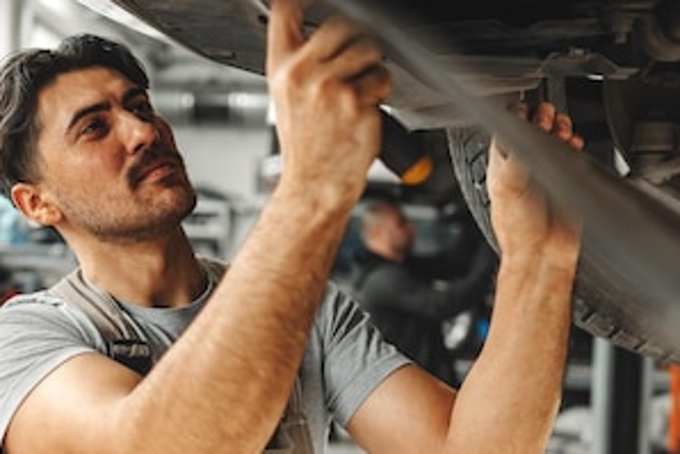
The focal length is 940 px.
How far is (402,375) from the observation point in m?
1.13

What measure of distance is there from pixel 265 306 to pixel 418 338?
7.84ft

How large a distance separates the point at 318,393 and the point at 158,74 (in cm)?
653

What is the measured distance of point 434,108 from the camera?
3.00ft

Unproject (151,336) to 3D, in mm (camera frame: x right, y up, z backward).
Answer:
(-219, -128, -1077)

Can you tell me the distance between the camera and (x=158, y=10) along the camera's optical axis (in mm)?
761

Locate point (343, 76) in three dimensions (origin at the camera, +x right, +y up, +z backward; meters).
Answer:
(0.00, 0.11, -0.72)

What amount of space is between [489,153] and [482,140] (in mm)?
28

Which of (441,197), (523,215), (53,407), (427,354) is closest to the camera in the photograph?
(53,407)

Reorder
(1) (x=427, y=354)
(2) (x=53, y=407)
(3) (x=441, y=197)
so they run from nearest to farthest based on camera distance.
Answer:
(2) (x=53, y=407), (1) (x=427, y=354), (3) (x=441, y=197)

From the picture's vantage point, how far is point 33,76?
112cm

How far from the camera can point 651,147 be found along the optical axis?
43.2 inches

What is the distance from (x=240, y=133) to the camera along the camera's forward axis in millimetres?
7747

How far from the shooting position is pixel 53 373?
865 millimetres

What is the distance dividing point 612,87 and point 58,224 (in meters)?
0.67

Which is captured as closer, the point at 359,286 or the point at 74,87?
the point at 74,87

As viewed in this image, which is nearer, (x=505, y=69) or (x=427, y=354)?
(x=505, y=69)

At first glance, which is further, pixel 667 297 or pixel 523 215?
pixel 523 215

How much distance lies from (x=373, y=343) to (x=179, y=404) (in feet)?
1.51

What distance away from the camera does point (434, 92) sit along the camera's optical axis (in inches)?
32.0

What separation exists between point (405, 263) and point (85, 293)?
215 cm

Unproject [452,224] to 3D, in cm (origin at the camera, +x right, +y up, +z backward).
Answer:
(51, 1, -446)

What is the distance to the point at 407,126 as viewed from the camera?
3.46 feet
